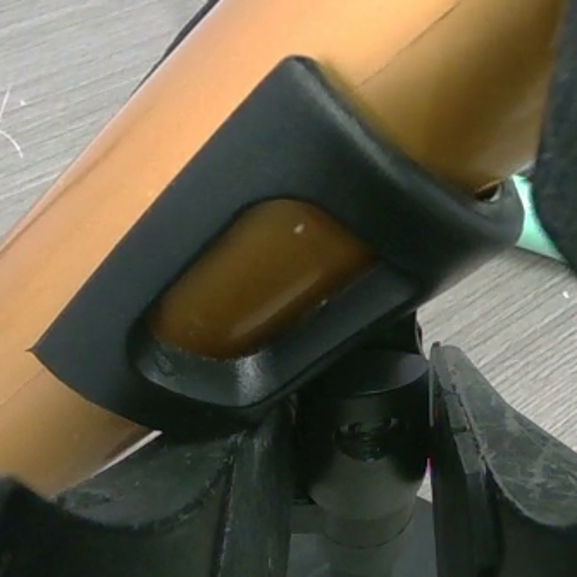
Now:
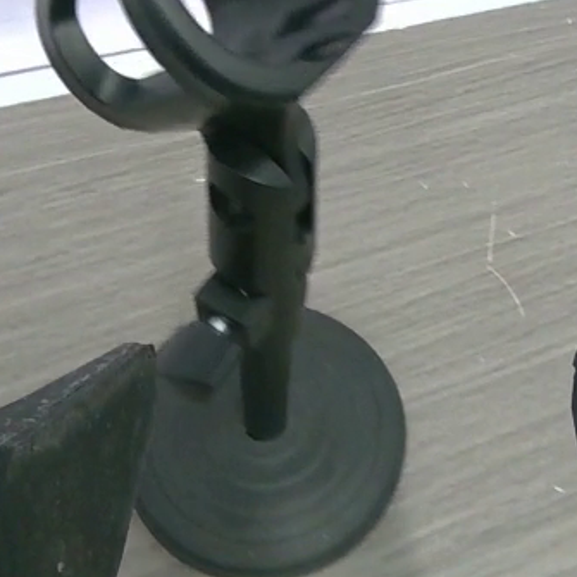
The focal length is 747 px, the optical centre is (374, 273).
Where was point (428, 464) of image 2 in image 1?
out of view
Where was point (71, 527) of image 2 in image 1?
on the gripper
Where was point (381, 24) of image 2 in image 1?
out of view
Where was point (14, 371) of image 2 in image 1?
out of view
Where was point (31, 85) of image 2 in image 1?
out of view
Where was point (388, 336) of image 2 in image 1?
out of view
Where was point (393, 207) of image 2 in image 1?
out of view
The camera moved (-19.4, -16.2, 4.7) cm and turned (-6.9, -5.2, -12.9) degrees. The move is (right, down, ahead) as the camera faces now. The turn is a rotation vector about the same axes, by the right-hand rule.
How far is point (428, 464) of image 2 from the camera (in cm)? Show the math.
Match in image 1: out of view, so can't triangulate
Estimated depth ≈ 30.3 cm
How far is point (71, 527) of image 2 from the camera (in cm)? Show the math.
Match in image 1: it moves with the camera, so can't triangulate
Estimated depth ≈ 10.9 cm
